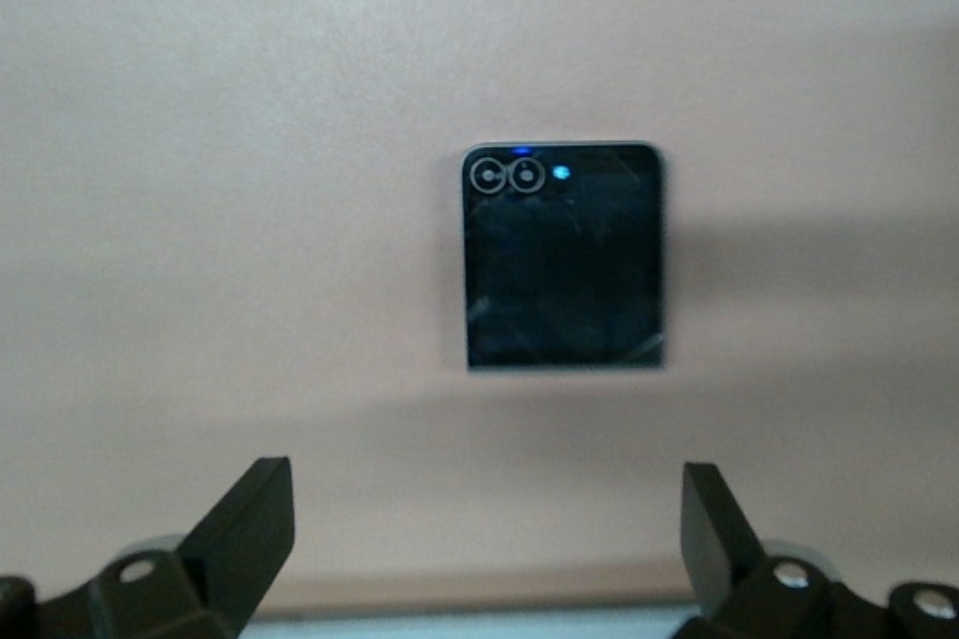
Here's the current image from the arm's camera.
I need to line up with the small black phone. How far sideways (centimeters)? Roughly is fine. Spell it out.
Right two centimetres.
How far must the jaws travel forward to reach the level of the small black phone (centimeters)? Roughly is fine. Spell it out.
Seven centimetres.
